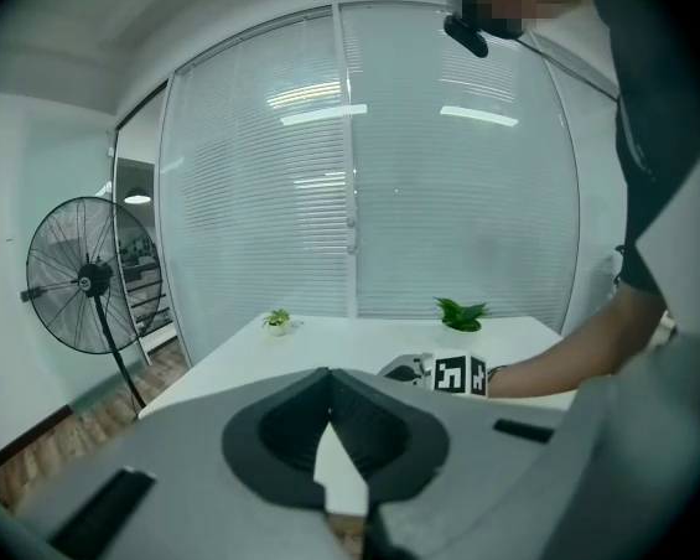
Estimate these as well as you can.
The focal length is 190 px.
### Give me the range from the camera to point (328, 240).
689 mm

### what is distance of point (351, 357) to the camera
495 mm

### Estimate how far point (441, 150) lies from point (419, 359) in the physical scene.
691 mm

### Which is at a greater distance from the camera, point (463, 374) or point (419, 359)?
point (419, 359)

